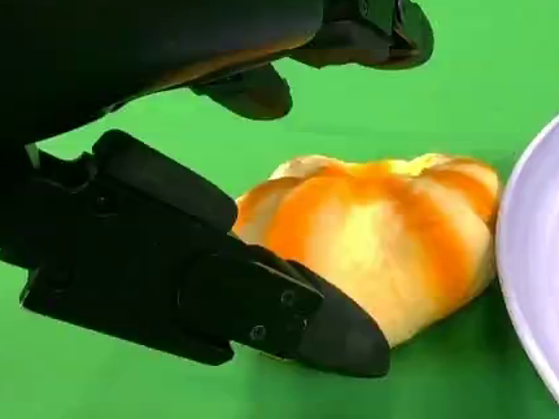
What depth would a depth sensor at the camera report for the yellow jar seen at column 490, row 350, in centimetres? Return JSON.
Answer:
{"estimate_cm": null}
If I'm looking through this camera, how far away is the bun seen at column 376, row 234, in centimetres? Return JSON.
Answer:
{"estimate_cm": 14.9}
